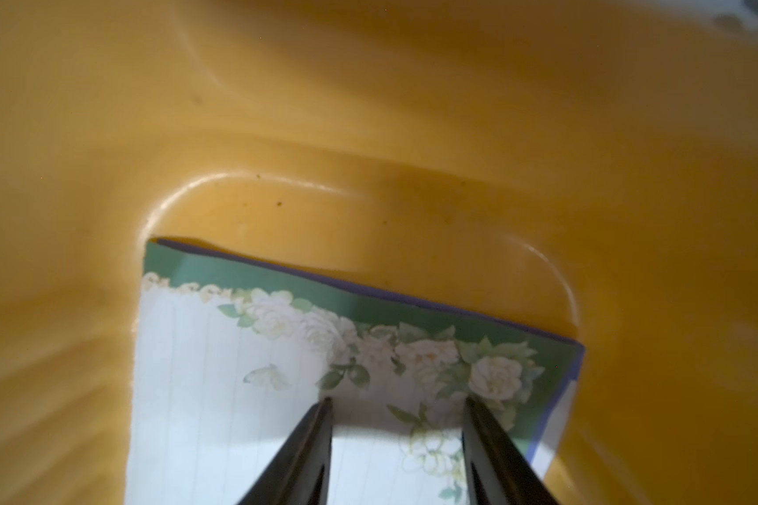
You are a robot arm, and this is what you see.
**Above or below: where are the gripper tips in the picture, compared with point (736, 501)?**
In the picture, the gripper tips are above point (736, 501).

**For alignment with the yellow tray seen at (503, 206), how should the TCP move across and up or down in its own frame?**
Move 2.7 cm right and 6.2 cm up to align with the yellow tray.

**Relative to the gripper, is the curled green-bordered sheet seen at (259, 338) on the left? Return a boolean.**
true

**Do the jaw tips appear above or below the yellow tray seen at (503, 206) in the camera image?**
In the camera image, the jaw tips are below the yellow tray seen at (503, 206).

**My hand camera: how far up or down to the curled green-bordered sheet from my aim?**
Should be 3.0 cm up.

